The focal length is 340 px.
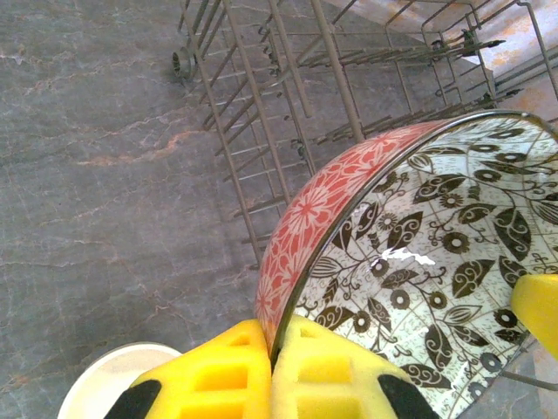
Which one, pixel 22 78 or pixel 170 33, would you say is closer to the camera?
pixel 22 78

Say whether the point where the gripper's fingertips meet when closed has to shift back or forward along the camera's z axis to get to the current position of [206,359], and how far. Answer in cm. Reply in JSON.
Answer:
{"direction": "back", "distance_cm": 2.3}

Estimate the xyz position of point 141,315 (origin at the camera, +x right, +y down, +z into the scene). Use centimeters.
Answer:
(-13.4, 10.6, 34.5)

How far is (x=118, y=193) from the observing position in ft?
1.17

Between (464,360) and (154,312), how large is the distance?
296 mm

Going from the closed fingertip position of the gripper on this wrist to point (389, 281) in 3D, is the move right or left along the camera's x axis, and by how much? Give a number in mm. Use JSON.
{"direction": "right", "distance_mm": 49}

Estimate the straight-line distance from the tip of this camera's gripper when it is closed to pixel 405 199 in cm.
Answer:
7.5

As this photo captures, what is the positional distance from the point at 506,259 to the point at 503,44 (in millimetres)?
707

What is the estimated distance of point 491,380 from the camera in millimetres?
132

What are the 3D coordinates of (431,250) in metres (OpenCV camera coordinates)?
(0.066, 0.017, 0.145)

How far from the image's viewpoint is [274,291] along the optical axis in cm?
7.9

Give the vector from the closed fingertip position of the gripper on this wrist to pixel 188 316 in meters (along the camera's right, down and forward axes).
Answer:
(-0.093, 0.078, 0.272)

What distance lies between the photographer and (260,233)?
419mm

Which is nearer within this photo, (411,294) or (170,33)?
(411,294)

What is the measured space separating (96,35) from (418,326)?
0.42m

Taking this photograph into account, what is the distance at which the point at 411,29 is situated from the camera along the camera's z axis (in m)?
0.60

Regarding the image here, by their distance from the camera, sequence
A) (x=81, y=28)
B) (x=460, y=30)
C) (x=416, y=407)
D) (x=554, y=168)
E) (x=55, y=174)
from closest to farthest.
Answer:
(x=416, y=407) < (x=554, y=168) < (x=55, y=174) < (x=81, y=28) < (x=460, y=30)

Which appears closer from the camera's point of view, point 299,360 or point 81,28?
point 299,360

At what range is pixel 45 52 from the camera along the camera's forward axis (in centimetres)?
34.7

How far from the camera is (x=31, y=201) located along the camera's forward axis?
0.32 metres

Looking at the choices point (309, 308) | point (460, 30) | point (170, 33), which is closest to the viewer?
point (309, 308)

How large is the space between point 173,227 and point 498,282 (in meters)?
0.31

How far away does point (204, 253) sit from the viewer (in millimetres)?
385

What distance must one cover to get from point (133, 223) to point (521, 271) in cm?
33.2

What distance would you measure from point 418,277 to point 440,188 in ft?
0.14

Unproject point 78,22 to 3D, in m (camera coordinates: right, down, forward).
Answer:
(-0.212, -0.203, 0.367)

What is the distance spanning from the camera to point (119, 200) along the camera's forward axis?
354 mm
